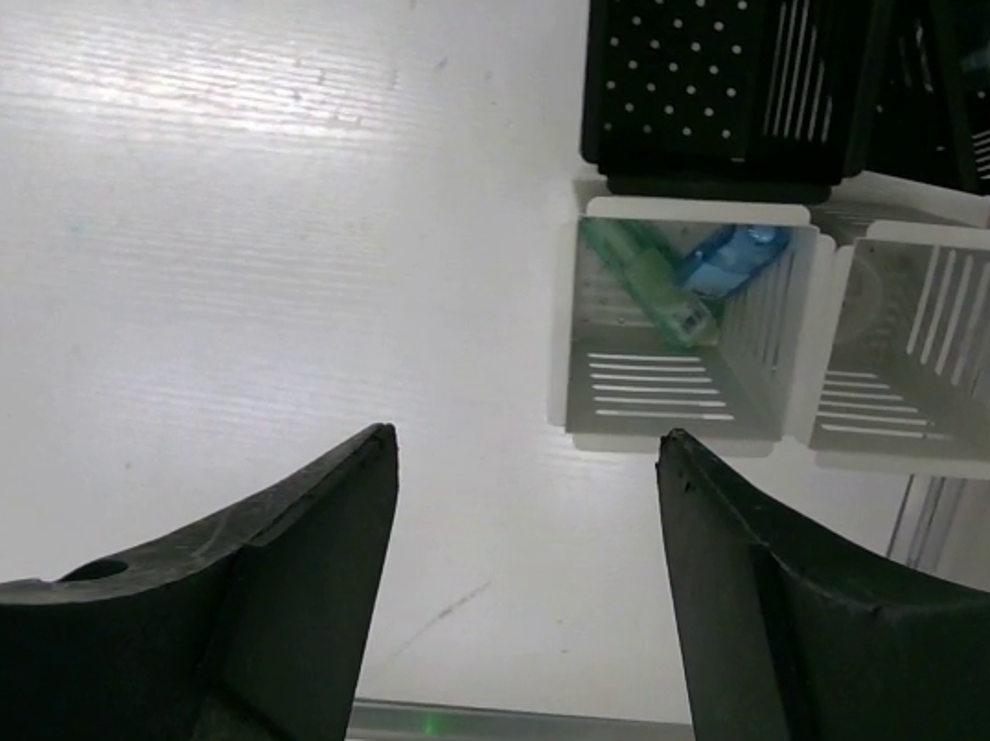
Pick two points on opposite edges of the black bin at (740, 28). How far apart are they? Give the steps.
Physical size ≈ 8.4 cm
Opposite edges: (590, 46), (884, 60)
Apparent size = √((884 - 590)² + (60 - 46)²) = 294 px
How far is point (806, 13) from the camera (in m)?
0.254
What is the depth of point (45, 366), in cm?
34.4
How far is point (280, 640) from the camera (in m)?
0.088
